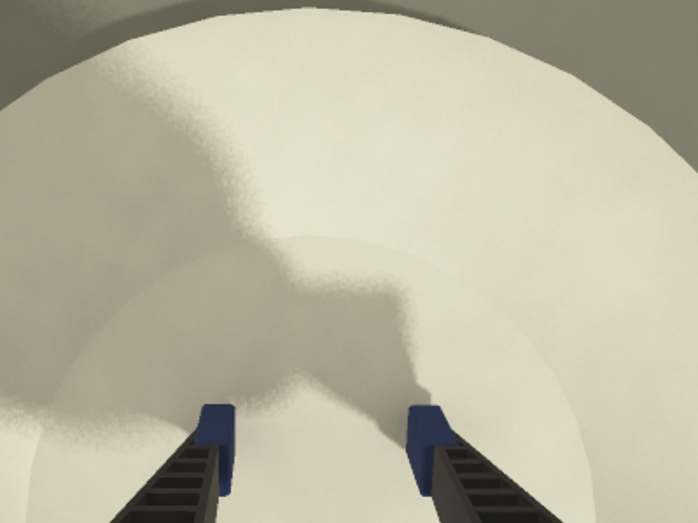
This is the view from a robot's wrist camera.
From the viewpoint of this photo, the plate near (322, 313) is 161 mm away.
The segment joining the spot at (352, 158) and the spot at (90, 172) has a length of 58 mm.
From the lens, the spot at (352, 158) is about 157 mm away.
The range from the camera to the spot at (312, 83) is 153 mm.
The camera's distance to the spot at (623, 175) comes out to 155 mm.
The camera's distance to the spot at (191, 357) comes out to 158 mm.
